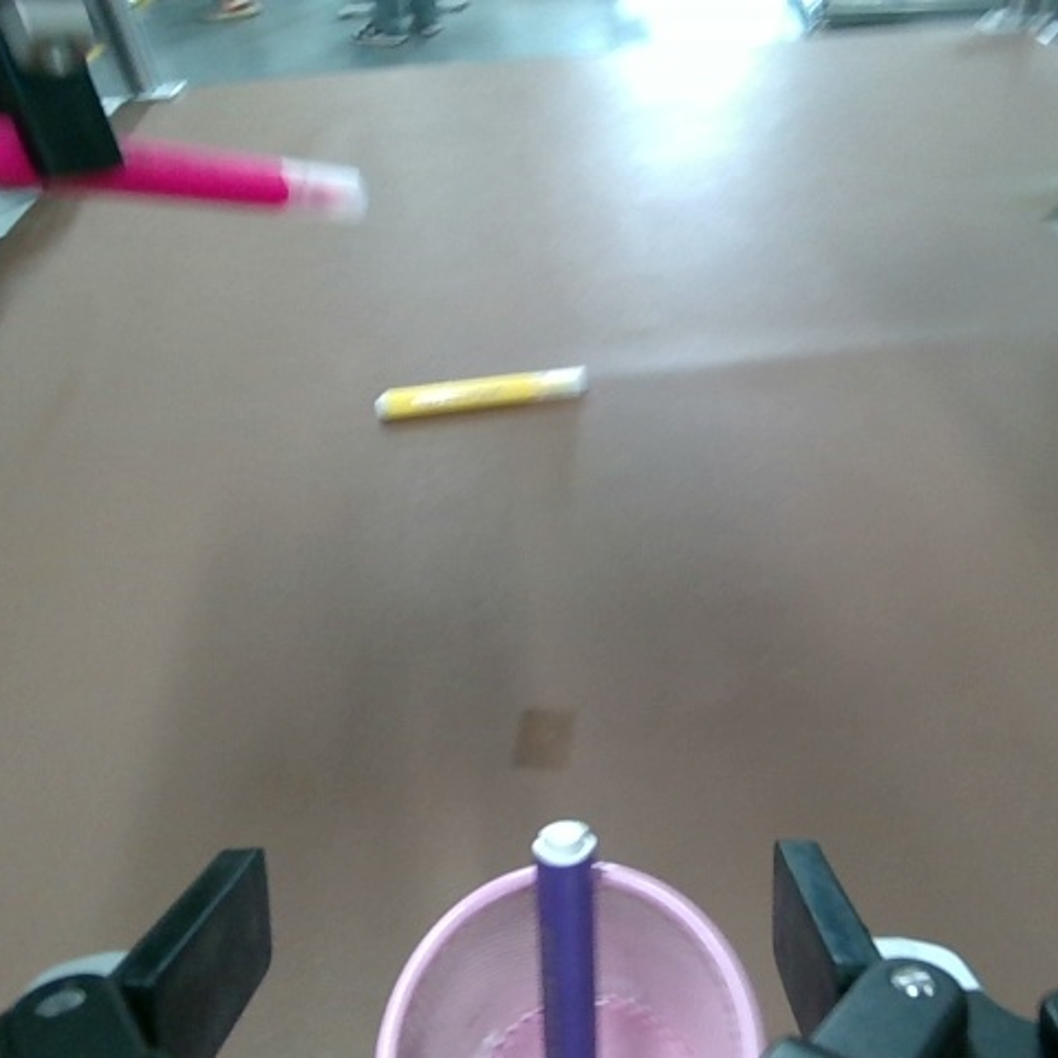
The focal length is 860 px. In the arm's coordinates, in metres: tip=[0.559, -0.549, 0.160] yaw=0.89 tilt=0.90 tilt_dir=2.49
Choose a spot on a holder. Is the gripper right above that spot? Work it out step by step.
Holder: at (461, 1006)
Where the gripper would land: (533, 902)
Gap right in the image ≈ -0.025 m
Gap up in the image ≈ 0.001 m
Image right, in the arm's axes = (cos(yaw), sin(yaw)) = (cos(0.89), sin(0.89)) = (0.629, 0.777)
Image up, in the arm's axes = (-sin(yaw), cos(yaw)) = (-0.777, 0.629)
Move = gap right · image right + gap up · image up = -0.025 · (0.629, 0.777) + 0.001 · (-0.777, 0.629) = (-0.017, -0.019) m
Target = tip + move = (0.559, -0.549) + (-0.017, -0.019) = (0.542, -0.568) m
Length of the move = √((-0.017)² + (-0.019)²) = 0.025 m
Lined up (within 0.02 m)? 0.025 ≥ 0.02, so no
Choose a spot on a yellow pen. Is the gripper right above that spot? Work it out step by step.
Yellow pen: at (483, 395)
Where the gripper would land: (533, 902)
Gap right in the image ≈ -0.055 m
Gap up in the image ≈ 0.394 m
Image right, in the arm's axes = (cos(yaw), sin(yaw)) = (cos(0.89), sin(0.89)) = (0.629, 0.777)
Image up, in the arm's axes = (-sin(yaw), cos(yaw)) = (-0.777, 0.629)
Move = gap right · image right + gap up · image up = -0.055 · (0.629, 0.777) + 0.394 · (-0.777, 0.629) = (-0.341, 0.205) m
Target = tip + move = (0.559, -0.549) + (-0.341, 0.205) = (0.218, -0.344) m
Length of the move = √((-0.341)² + 0.205²) = 0.398 m
Lined up (within 0.02 m)? 0.398 ≥ 0.02, so no
